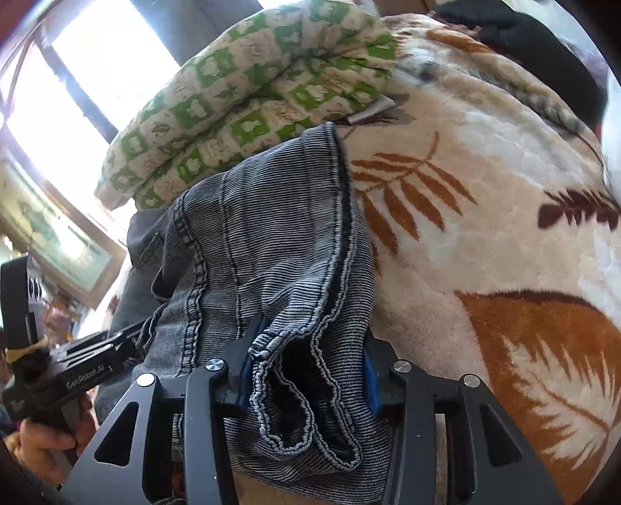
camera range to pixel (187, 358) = 11 cm.
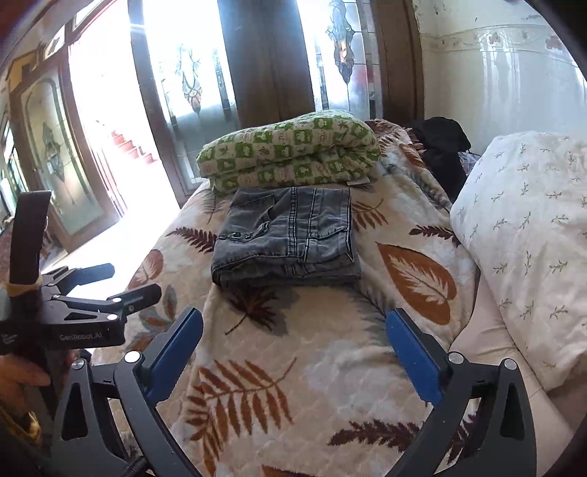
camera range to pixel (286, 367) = 25 cm.
